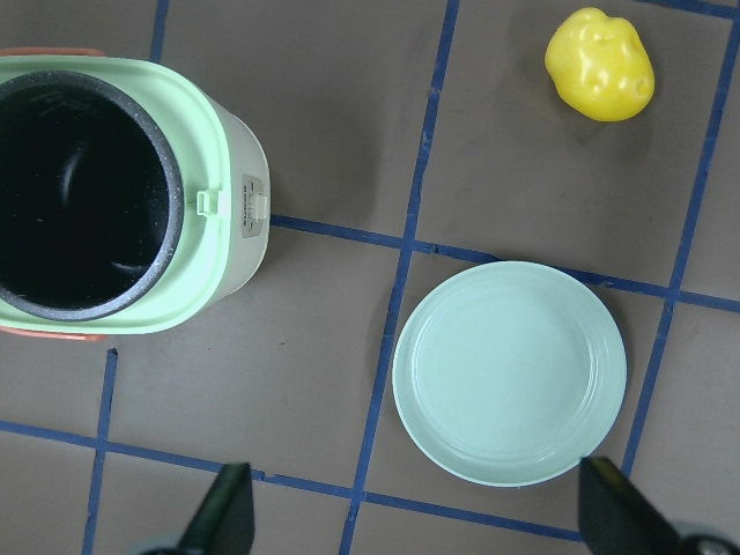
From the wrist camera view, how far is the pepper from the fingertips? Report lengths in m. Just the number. 0.369
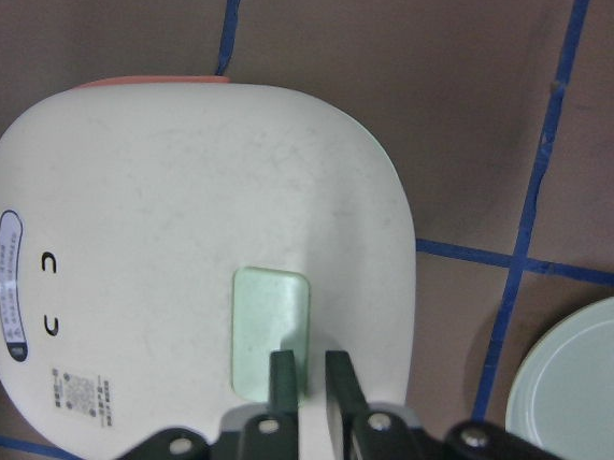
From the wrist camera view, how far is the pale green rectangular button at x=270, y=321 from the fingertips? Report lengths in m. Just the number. 0.040
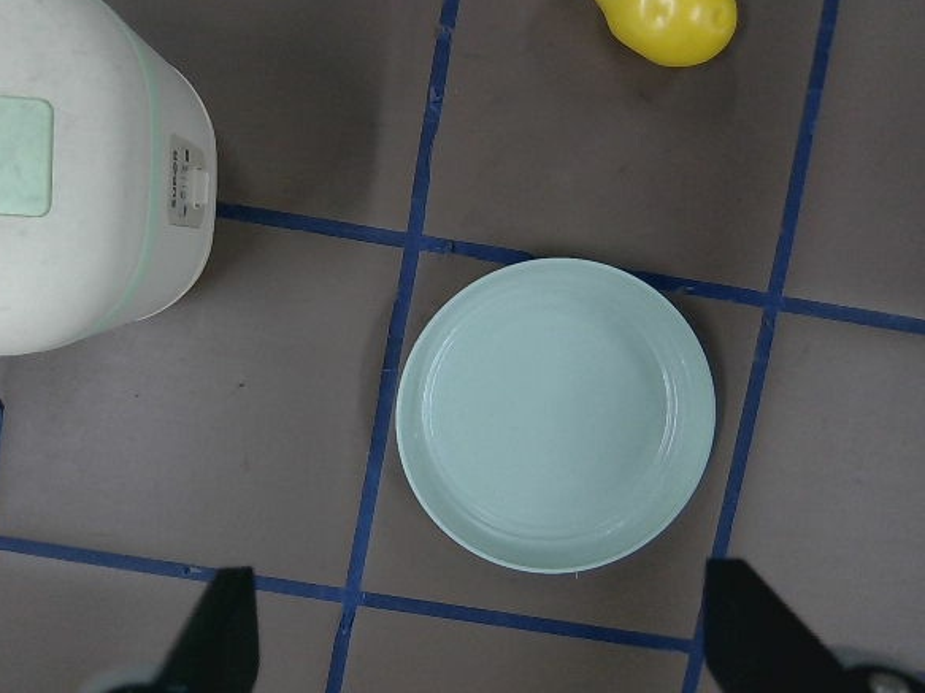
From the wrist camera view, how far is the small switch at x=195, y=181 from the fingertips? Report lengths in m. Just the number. 0.292
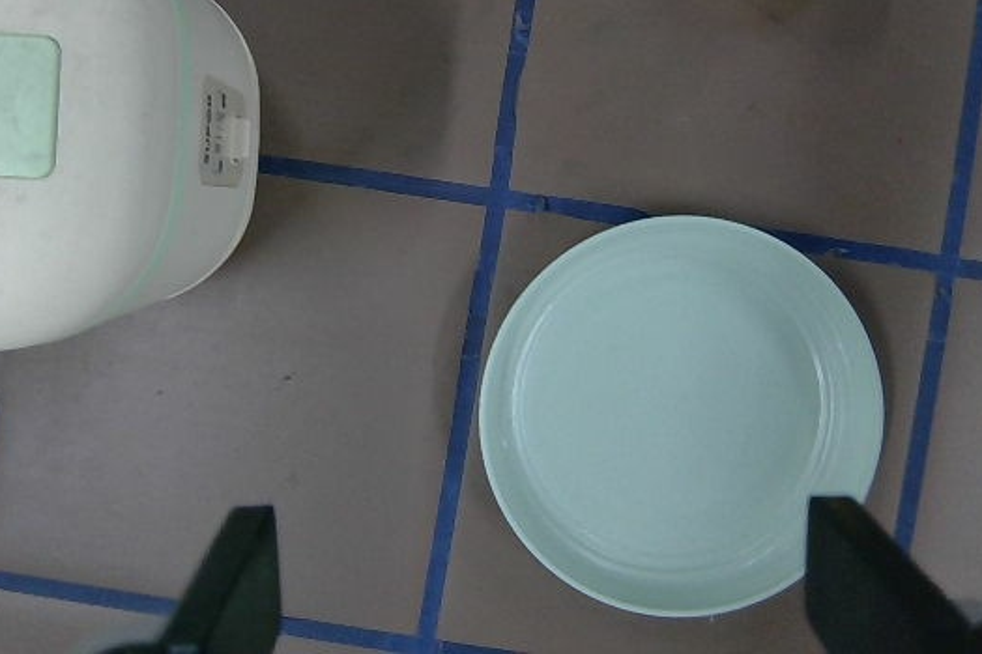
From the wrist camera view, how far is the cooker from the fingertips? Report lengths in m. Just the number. 0.204
